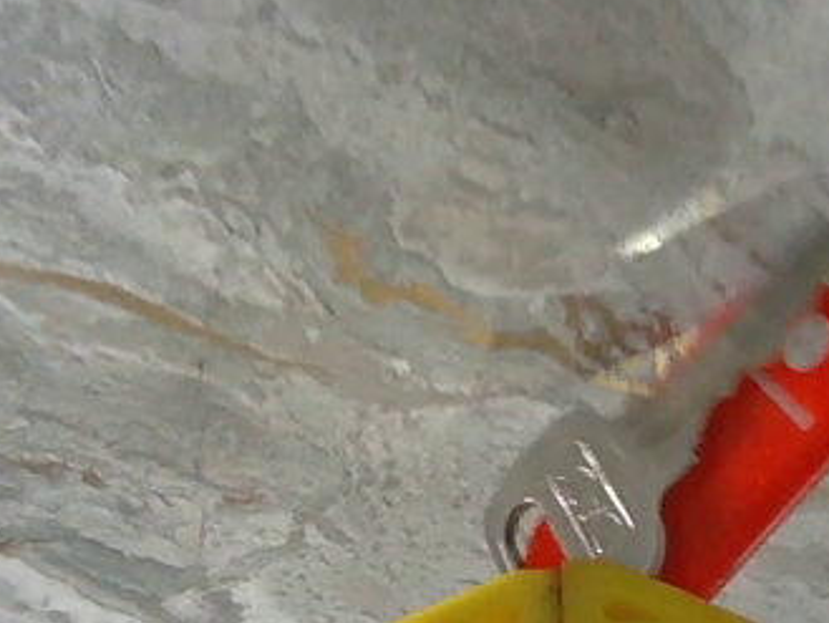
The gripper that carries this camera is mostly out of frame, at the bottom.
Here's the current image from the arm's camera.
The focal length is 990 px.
the silver key located at x=588, y=508 distance from fingertips (millimeters):
16
